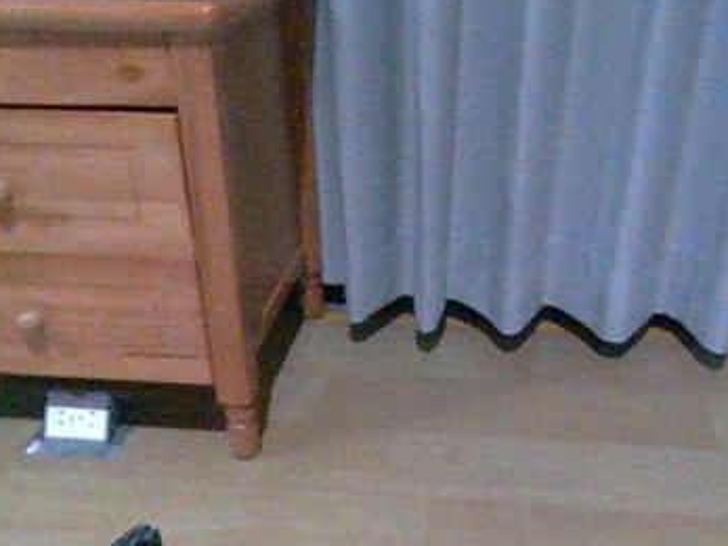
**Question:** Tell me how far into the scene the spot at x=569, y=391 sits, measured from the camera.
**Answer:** 110 centimetres

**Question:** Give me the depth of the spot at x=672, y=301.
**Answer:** 111 centimetres

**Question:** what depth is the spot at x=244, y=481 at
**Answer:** 96 centimetres

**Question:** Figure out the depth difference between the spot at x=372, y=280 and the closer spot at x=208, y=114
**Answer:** 39 centimetres

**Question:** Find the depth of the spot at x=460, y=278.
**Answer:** 115 centimetres

